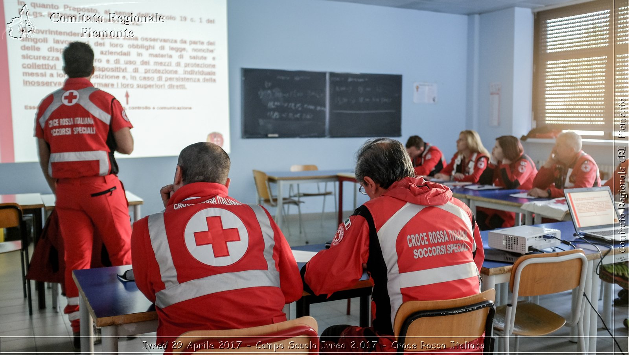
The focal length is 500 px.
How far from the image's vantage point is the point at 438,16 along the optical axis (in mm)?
7246

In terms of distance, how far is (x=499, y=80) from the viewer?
23.4 feet

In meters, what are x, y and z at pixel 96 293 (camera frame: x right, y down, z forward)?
(-0.69, 0.37, 1.59)

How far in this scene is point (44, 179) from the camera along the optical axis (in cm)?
513

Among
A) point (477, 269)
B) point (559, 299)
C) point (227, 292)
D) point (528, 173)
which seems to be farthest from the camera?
point (528, 173)

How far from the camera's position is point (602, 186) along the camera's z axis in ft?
9.03

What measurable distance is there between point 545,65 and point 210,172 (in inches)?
262

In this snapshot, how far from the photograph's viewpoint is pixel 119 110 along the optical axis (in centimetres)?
268

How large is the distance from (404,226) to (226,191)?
1.74 ft

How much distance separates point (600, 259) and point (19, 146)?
190 inches

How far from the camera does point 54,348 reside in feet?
8.70

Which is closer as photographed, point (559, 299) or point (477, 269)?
point (477, 269)

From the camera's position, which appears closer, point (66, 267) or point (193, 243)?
point (193, 243)

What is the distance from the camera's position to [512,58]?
22.6ft

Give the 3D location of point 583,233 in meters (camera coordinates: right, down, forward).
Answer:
(1.33, 0.28, 2.49)

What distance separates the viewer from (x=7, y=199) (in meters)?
3.68

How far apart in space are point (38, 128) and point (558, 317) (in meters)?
2.67

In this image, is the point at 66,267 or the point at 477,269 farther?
the point at 66,267

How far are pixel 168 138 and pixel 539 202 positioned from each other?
373 centimetres

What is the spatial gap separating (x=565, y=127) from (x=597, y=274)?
504cm

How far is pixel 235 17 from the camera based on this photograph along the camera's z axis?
19.3 feet

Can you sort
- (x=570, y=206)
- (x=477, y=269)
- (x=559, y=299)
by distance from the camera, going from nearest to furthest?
1. (x=477, y=269)
2. (x=570, y=206)
3. (x=559, y=299)

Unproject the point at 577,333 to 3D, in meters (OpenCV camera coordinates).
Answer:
(1.13, 0.67, 2.16)
